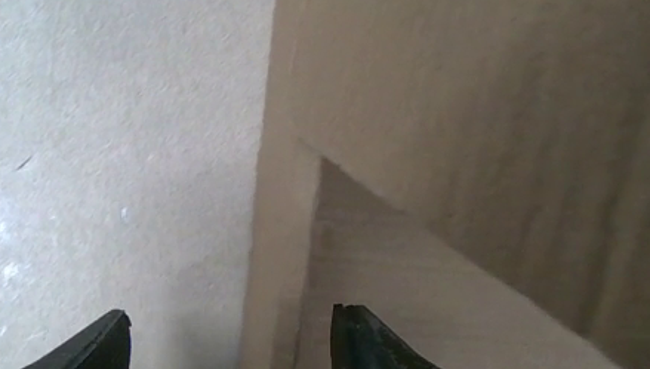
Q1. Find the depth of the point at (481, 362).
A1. 7.4 inches.

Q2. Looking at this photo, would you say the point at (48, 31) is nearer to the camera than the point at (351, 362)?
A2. No.

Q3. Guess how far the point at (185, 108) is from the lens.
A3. 6.8 inches.

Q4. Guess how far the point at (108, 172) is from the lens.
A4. 6.7 inches.

